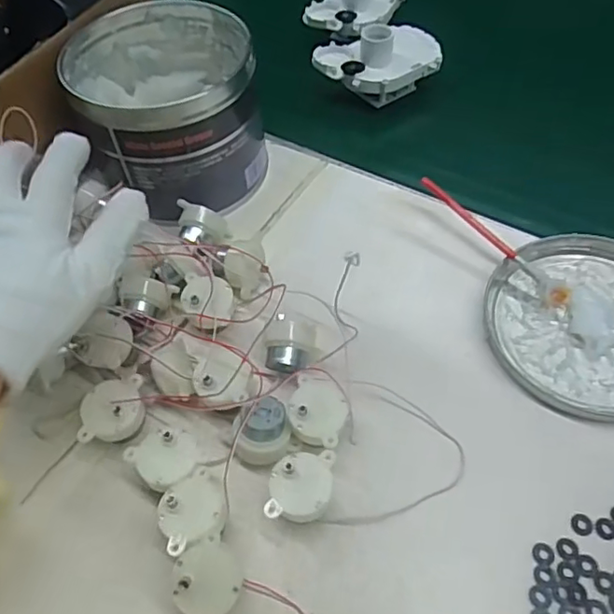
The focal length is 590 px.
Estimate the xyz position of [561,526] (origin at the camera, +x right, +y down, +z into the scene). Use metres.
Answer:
(0.130, 0.112, 0.303)

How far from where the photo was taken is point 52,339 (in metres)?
0.280

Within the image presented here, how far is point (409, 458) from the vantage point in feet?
1.077

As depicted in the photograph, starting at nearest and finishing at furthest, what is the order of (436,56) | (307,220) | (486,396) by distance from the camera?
(486,396) → (307,220) → (436,56)

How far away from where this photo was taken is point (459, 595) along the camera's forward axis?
11.31 inches

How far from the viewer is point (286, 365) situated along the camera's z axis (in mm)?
347

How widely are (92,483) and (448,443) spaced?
199 mm

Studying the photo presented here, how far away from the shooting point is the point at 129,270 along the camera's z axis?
15.07 inches

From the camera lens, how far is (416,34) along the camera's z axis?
51.3 cm

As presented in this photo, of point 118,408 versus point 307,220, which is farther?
point 307,220

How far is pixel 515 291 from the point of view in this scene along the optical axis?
1.278 feet

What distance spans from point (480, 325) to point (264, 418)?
5.92 inches

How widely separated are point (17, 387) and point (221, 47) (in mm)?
307

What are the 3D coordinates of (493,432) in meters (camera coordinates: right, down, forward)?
(0.104, 0.070, 0.332)

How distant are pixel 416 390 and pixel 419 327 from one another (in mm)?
44

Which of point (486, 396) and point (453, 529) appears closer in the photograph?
point (453, 529)

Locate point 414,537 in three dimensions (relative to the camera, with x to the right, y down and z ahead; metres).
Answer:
(0.055, 0.118, 0.305)

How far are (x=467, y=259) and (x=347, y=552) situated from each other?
204 mm

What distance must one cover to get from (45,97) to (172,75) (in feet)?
0.362

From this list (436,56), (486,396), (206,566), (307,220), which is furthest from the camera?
(436,56)

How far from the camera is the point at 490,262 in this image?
39.4 cm

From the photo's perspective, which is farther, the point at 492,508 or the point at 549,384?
the point at 549,384

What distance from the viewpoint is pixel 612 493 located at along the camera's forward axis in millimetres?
311
